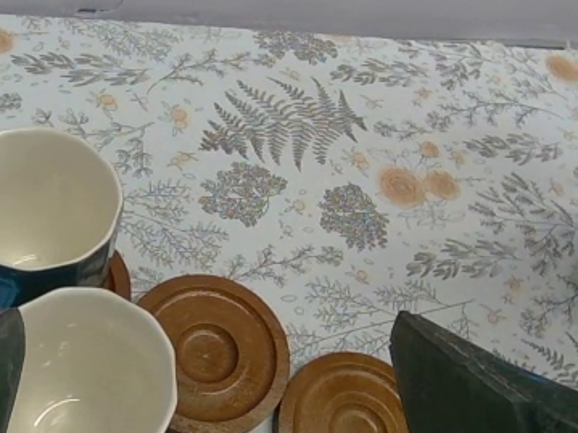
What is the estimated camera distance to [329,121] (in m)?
0.56

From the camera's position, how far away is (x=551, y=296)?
1.727ft

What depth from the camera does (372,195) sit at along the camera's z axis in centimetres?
52.6

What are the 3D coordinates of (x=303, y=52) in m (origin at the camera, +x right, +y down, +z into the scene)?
(0.012, -0.151, 0.599)

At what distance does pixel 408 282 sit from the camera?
19.25 inches

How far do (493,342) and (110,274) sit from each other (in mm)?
284

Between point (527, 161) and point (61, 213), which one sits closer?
point (61, 213)

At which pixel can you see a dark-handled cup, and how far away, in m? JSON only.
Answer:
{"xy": [90, 374], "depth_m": 0.275}

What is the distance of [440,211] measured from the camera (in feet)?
1.77

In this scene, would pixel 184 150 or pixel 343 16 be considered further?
pixel 343 16

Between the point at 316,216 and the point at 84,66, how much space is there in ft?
0.73

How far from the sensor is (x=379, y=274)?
484 millimetres

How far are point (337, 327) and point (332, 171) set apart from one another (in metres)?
0.14

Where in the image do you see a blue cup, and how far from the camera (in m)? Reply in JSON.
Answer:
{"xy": [36, 205], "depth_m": 0.319}

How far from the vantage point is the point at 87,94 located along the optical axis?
19.32 inches

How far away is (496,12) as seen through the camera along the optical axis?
2.242 feet

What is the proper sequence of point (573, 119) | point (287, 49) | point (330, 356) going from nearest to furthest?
1. point (330, 356)
2. point (287, 49)
3. point (573, 119)

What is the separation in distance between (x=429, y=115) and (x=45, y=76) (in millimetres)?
340

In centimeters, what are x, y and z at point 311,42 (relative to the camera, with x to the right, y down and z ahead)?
(2.0, -16.3, 61.1)
